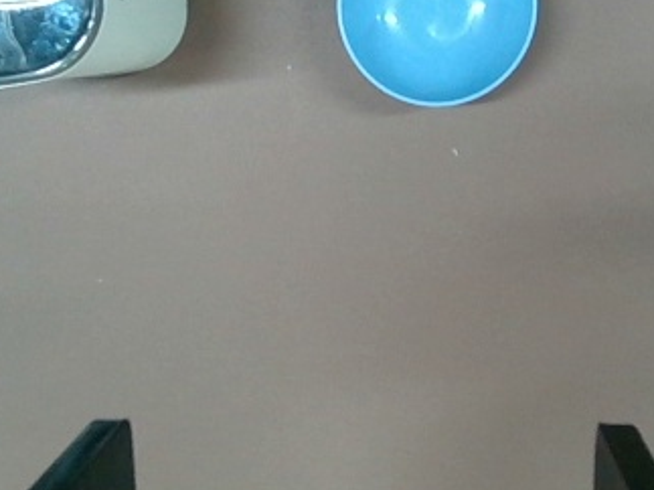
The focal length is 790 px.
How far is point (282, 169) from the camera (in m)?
0.604
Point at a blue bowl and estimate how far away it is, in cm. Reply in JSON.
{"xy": [436, 9], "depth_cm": 56.6}
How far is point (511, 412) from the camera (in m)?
0.630
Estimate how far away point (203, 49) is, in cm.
59.1
